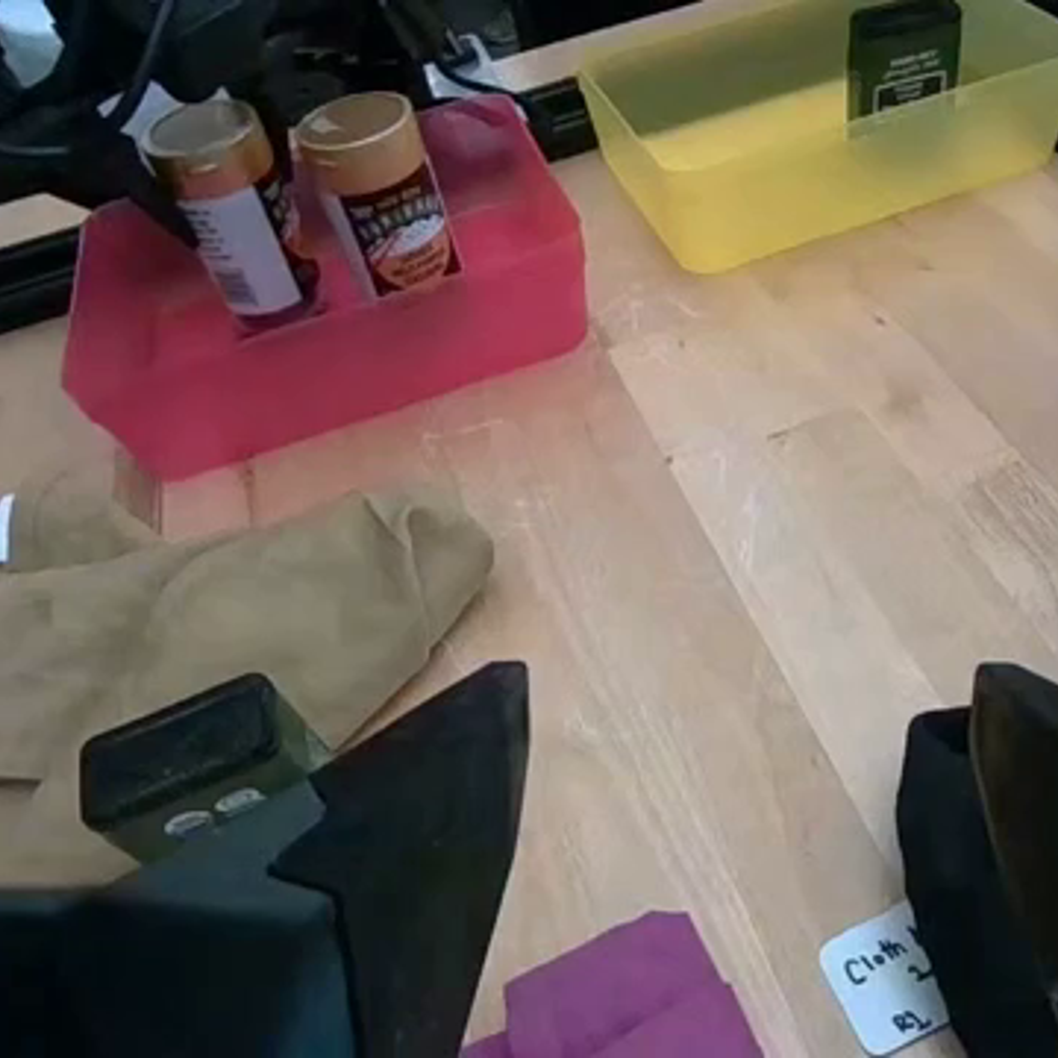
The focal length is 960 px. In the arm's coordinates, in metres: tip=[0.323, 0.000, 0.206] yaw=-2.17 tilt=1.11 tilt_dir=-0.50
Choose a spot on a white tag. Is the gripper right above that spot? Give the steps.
White tag: pixel (874, 959)
Spot straight below the gripper: below the picture
Gap right in the picture ≈ 0.013 m
Gap up in the picture ≈ 0.040 m
Picture right, in the arm's axes = (cos(yaw), sin(yaw)) = (cos(-2.17), sin(-2.17)) = (-0.564, -0.826)
Picture up, in the arm's axes = (-sin(yaw), cos(yaw)) = (0.826, -0.564)
Move = gap right × picture right + gap up × picture up = 0.013 × (-0.564, -0.826) + 0.040 × (0.826, -0.564) = (0.026, -0.033) m
New position = tip + move = (0.323, 0.000) + (0.026, -0.033) = (0.349, -0.033) m
Distance to move = √(0.026² + (-0.033)²) = 0.042 m
Lined up (within 0.02 m)? 0.042 ≥ 0.02, so no
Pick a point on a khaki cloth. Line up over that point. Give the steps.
Khaki cloth: pixel (318, 601)
Spot straight below the gripper: below the picture
Gap right in the picture ≈ -0.179 m
Gap up in the picture ≈ 0.167 m
Picture right, in the arm's axes = (cos(yaw), sin(yaw)) = (cos(-2.17), sin(-2.17)) = (-0.564, -0.826)
Picture up, in the arm's axes = (-sin(yaw), cos(yaw)) = (0.826, -0.564)
Move = gap right × picture right + gap up × picture up = -0.179 × (-0.564, -0.826) + 0.167 × (0.826, -0.564) = (0.239, 0.054) m
New position = tip + move = (0.323, 0.000) + (0.239, 0.054) = (0.562, 0.054) m
Distance to move = √(0.239² + 0.054²) = 0.245 m
Lined up before the move (within 0.02 m)? 0.245 ≥ 0.02, so no
